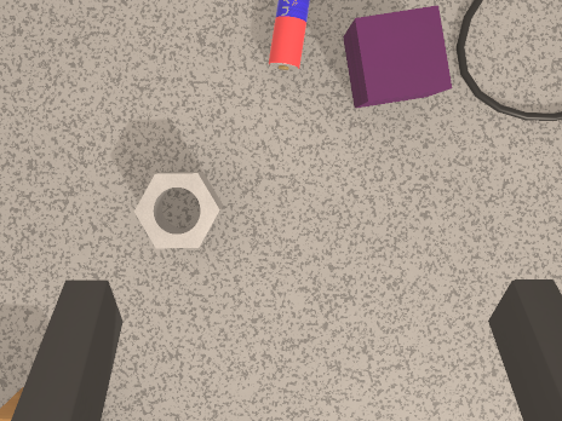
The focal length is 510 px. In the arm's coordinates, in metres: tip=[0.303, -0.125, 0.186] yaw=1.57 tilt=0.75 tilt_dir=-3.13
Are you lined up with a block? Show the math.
Block: at (396, 57)
Spot straight below the gripper: (288, 222)
Offset right in the picture ≈ 0.042 m
Offset up in the picture ≈ 0.071 m
Picture right, in the arm's axes = (cos(yaw), sin(yaw)) = (cos(1.57), sin(1.57)) = (0.001, 1.000)
Picture up, in the arm's axes = (-sin(yaw), cos(yaw)) = (-1.000, 0.001)
Move = offset right × picture right + offset up × picture up = 0.042 × (0.001, 1.000) + 0.071 × (-1.000, 0.001) = (-0.071, 0.042) m
Goal = tip + move = (0.303, -0.125) + (-0.071, 0.042) = (0.232, -0.083) m
Distance to move = √((-0.071)² + 0.042²) = 0.082 m
Lined up (within 0.02 m)? 0.082 ≥ 0.02, so no
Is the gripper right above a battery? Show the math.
Battery: at (292, 11)
Spot straight below the gripper: (288, 222)
Offset right in the picture ≈ 0.001 m
Offset up in the picture ≈ 0.095 m
Picture right, in the arm's axes = (cos(yaw), sin(yaw)) = (cos(1.57), sin(1.57)) = (0.001, 1.000)
Picture up, in the arm's axes = (-sin(yaw), cos(yaw)) = (-1.000, 0.001)
Move = offset right × picture right + offset up × picture up = 0.001 × (0.001, 1.000) + 0.095 × (-1.000, 0.001) = (-0.095, 0.001) m
Goal = tip + move = (0.303, -0.125) + (-0.095, 0.001) = (0.208, -0.124) m
Distance to move = √((-0.095)² + 0.001²) = 0.095 m
Lined up (within 0.02 m)? 0.095 ≥ 0.02, so no
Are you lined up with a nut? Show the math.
Nut: at (158, 219)
Spot straight below the gripper: (288, 222)
Offset right in the picture ≈ -0.058 m
Offset up in the picture ≈ 0.003 m
Picture right, in the arm's axes = (cos(yaw), sin(yaw)) = (cos(1.57), sin(1.57)) = (0.001, 1.000)
Picture up, in the arm's axes = (-sin(yaw), cos(yaw)) = (-1.000, 0.001)
Move = offset right × picture right + offset up × picture up = -0.058 × (0.001, 1.000) + 0.003 × (-1.000, 0.001) = (-0.003, -0.058) m
Goal = tip + move = (0.303, -0.125) + (-0.003, -0.058) = (0.300, -0.183) m
Distance to move = √((-0.003)² + (-0.058)²) = 0.058 m
Lined up (within 0.02 m)? 0.058 ≥ 0.02, so no
